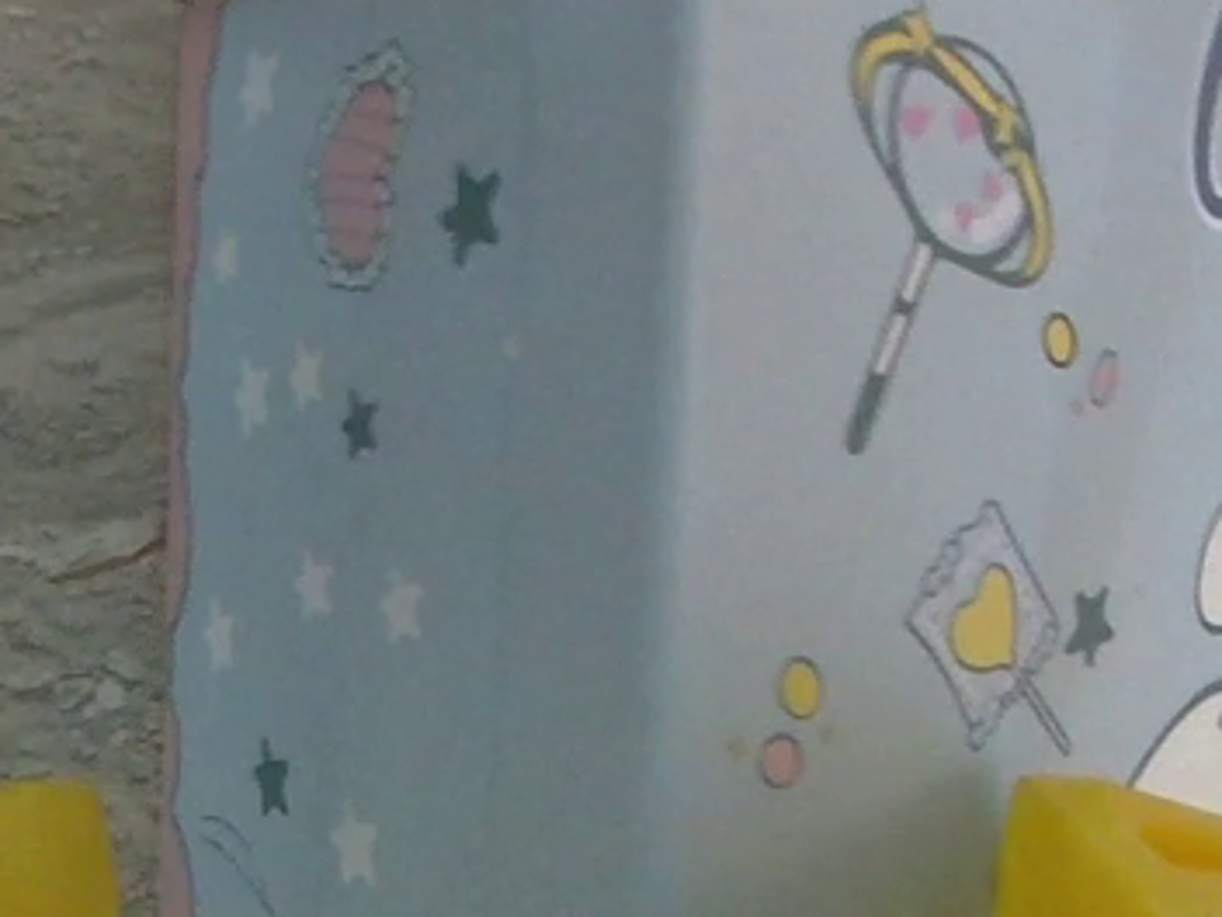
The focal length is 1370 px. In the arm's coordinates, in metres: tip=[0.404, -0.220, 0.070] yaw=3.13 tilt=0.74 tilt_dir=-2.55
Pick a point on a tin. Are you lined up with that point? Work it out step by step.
Tin: at (789, 554)
Where the gripper would land if lowered straight down: (549, 858)
Error right in the picture ≈ 0.003 m
Error up in the picture ≈ 0.024 m
Picture right, in the arm's axes = (cos(yaw), sin(yaw)) = (cos(3.13), sin(3.13)) = (-1.000, 0.012)
Picture up, in the arm's axes = (-sin(yaw), cos(yaw)) = (-0.012, -1.000)
Move = error right × picture right + error up × picture up = 0.003 × (-1.000, 0.012) + 0.024 × (-0.012, -1.000) = (-0.003, -0.024) m
New position = tip + move = (0.404, -0.220) + (-0.003, -0.024) = (0.401, -0.244) m
Length of the move = √((-0.003)² + (-0.024)²) = 0.024 m
Lined up (within 0.02 m)? 0.024 ≥ 0.02, so no
